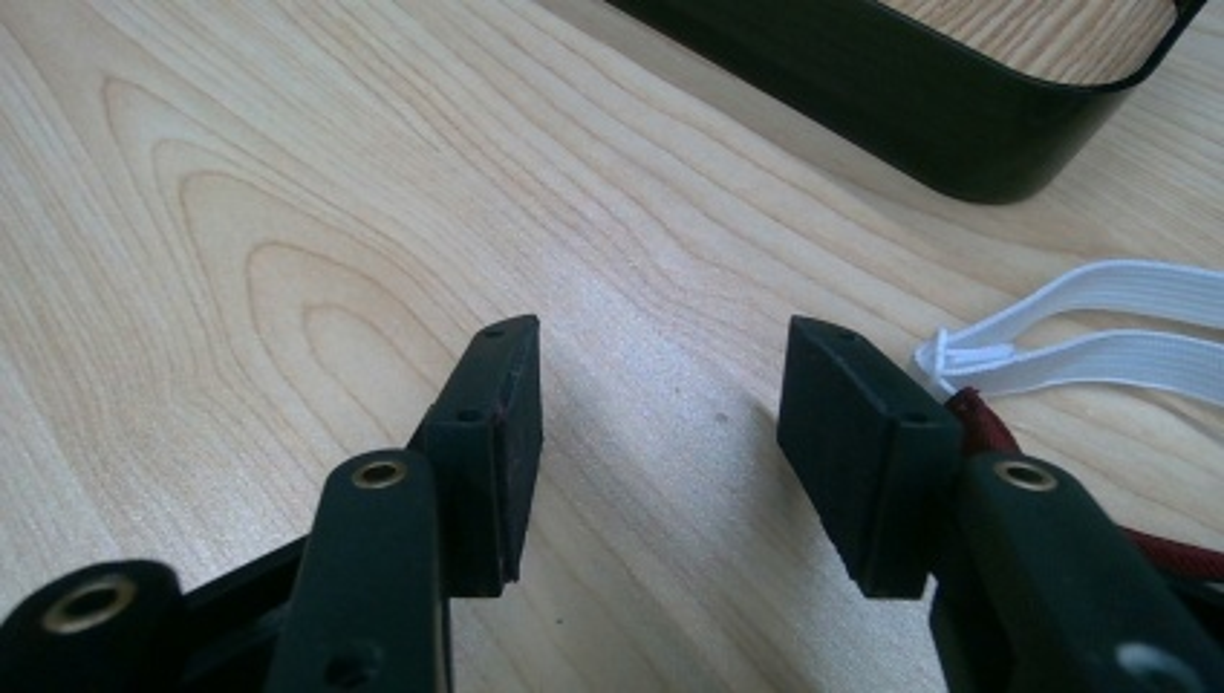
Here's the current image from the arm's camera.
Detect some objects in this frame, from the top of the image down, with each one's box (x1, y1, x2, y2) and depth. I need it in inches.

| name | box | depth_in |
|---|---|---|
| dark green tray | [609, 0, 1207, 202] | 4.8 |
| white elastic strap | [915, 260, 1224, 407] | 4.5 |

